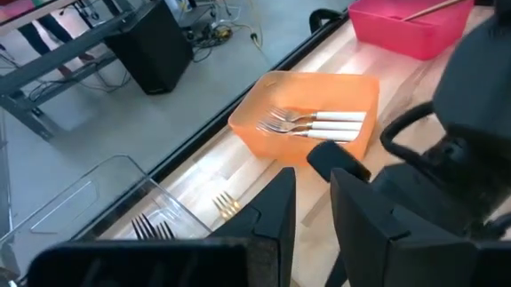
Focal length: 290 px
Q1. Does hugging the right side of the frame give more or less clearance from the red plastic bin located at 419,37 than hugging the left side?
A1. less

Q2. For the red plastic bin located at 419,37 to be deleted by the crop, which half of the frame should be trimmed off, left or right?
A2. right

